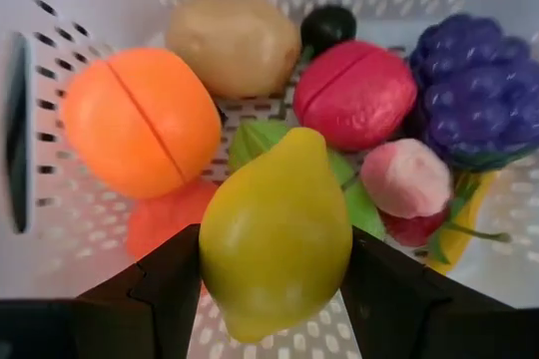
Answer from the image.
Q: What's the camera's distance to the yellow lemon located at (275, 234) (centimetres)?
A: About 8cm from the camera.
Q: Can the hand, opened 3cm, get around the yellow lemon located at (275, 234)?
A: no
